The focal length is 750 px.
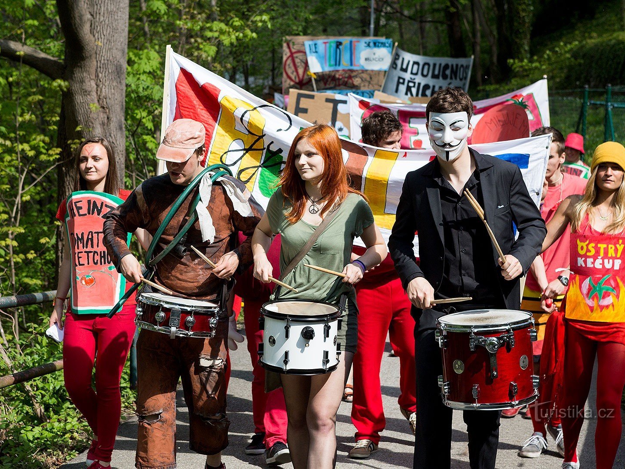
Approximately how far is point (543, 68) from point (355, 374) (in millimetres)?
23357

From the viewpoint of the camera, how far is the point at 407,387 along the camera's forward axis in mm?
5565

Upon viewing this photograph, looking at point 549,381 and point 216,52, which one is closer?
point 549,381

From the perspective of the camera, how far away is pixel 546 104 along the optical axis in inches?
374

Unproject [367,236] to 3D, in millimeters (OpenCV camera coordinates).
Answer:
(315, 9, 4241)

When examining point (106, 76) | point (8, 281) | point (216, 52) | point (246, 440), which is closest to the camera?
point (246, 440)

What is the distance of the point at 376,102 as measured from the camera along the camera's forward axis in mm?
9899

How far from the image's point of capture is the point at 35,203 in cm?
1249

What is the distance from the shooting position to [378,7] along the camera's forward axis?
103ft

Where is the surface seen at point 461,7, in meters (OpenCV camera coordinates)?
(6.37, -9.74, 31.83)

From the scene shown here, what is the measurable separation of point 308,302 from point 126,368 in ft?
13.3

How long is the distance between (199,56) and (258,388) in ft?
30.6

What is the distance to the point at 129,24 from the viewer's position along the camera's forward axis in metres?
13.8

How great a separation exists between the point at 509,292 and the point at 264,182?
9.07 ft

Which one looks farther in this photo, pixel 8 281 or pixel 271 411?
pixel 8 281

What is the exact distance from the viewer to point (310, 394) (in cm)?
393

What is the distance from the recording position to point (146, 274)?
4.31 m

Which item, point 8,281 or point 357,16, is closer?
point 8,281

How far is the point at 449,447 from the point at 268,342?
3.50ft

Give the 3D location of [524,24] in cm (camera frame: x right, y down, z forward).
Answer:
(829, -817, 2891)

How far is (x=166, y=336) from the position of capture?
13.7 ft

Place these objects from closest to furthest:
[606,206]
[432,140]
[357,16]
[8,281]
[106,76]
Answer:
1. [432,140]
2. [606,206]
3. [106,76]
4. [8,281]
5. [357,16]

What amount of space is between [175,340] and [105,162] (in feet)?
4.82
